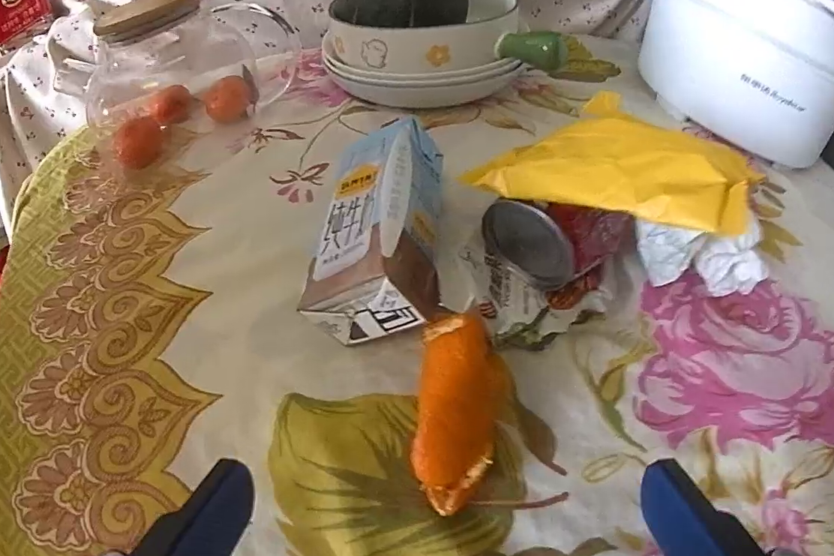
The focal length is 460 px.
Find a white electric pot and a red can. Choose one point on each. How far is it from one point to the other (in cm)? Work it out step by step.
White electric pot: at (747, 49), depth: about 25.2 cm
Red can: at (550, 242), depth: about 19.6 cm
Gap across the image: about 26.3 cm
Depth gap = 25.2 - 19.6 = 5.6 cm
Total distance = sqrt(gap across the image^2 + depth gap^2) = sqrt(26.3^2 + 5.6^2) = 26.9 cm
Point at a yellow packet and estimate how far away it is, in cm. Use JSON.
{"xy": [613, 161], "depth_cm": 15.5}
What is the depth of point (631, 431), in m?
0.19
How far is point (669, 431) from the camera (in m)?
0.19
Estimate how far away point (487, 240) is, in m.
0.23
